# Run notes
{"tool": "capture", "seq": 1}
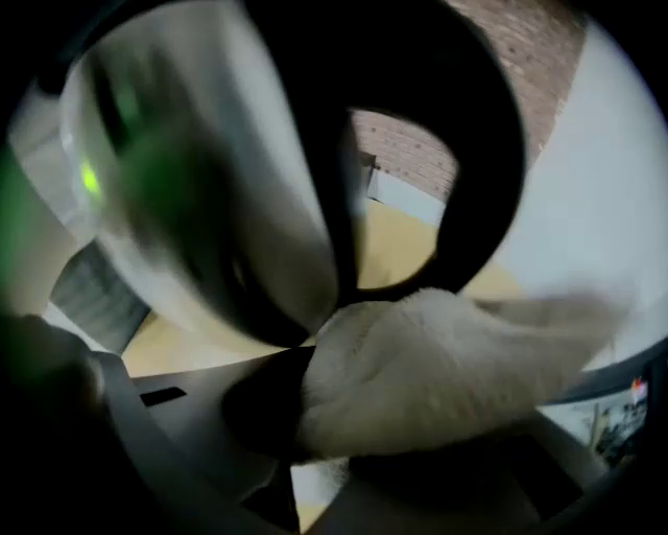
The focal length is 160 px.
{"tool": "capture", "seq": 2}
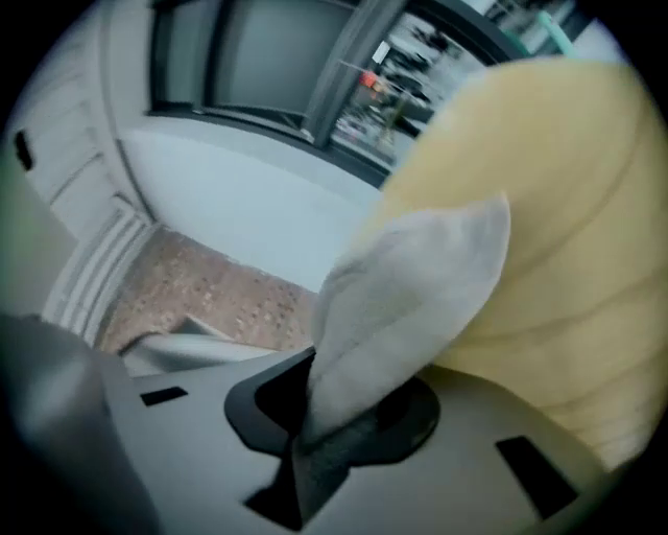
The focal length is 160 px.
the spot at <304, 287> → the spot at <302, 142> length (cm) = 119
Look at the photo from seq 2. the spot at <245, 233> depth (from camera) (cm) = 104
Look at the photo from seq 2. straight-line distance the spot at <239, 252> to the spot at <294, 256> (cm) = 61
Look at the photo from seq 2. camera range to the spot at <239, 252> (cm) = 129
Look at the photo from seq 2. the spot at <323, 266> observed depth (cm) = 111
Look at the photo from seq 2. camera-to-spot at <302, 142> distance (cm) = 67
